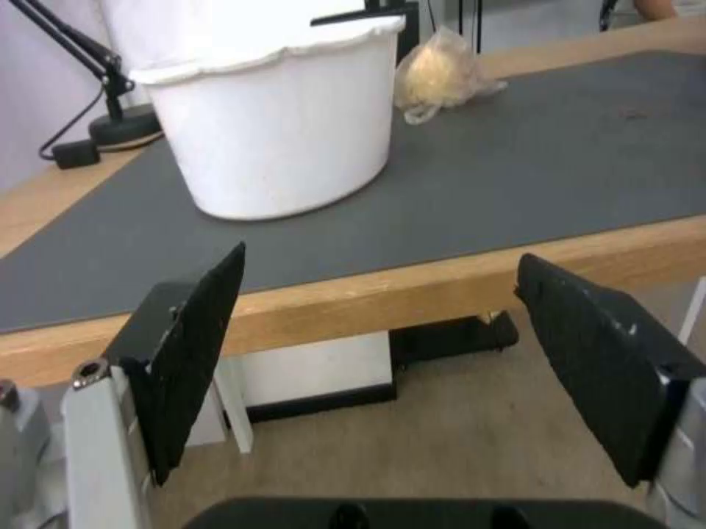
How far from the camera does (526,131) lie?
1.150 feet

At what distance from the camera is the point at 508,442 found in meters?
1.015

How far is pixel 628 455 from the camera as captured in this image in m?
0.080

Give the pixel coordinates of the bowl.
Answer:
(272,118)

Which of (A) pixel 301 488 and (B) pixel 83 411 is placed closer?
(B) pixel 83 411

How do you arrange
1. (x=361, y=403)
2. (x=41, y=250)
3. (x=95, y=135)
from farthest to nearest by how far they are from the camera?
(x=361, y=403) → (x=95, y=135) → (x=41, y=250)

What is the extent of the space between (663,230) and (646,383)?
0.183 metres

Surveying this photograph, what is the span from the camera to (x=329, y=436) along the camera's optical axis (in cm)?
110.9

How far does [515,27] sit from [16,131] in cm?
322.7

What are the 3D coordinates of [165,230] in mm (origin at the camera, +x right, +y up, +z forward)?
(-157, 22, 298)

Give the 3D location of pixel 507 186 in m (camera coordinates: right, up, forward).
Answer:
(0.118, 0.046, 0.272)

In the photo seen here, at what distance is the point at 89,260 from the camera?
277 mm

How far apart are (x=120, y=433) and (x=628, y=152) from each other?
1.167 ft

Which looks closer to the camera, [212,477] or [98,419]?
[98,419]

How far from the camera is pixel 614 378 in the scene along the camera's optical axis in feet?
0.270

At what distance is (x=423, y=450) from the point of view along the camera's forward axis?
3.397 feet

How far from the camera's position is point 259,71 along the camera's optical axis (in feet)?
0.734

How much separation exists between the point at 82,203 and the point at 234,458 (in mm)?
888
